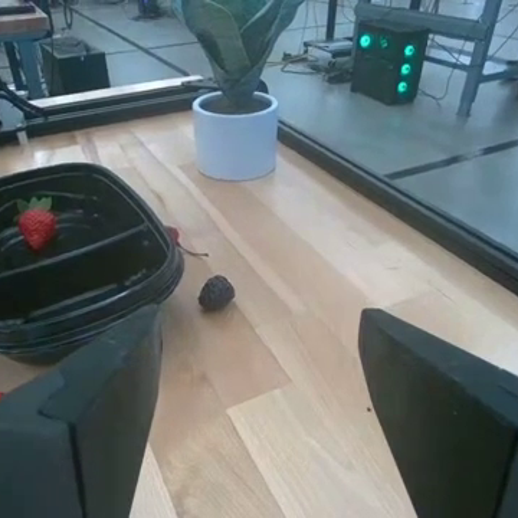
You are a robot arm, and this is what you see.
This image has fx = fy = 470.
Query: Is the dark berry @ [216, 292] leftward or rightward of the gripper? Return JSON.
Result: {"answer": "left"}
Query: How much does the wrist need to advance for the fingertips to be even with the dark berry @ [216, 292]? I need it in centimetres. Return JSON.
Result: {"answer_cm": 22.0}
